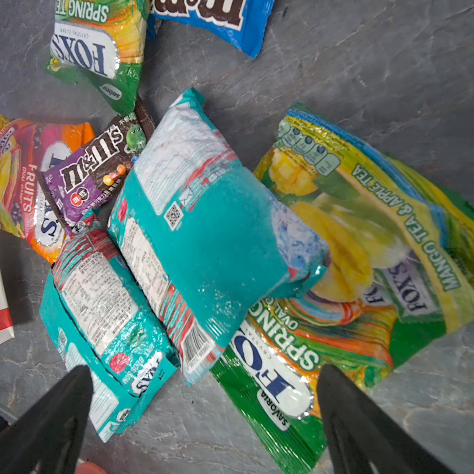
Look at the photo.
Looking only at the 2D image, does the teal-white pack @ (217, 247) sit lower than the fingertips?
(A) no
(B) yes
A
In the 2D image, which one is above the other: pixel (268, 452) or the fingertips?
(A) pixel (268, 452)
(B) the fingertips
B
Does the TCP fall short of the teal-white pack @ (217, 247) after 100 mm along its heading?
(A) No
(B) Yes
A
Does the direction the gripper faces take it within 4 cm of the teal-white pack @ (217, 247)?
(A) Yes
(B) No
A
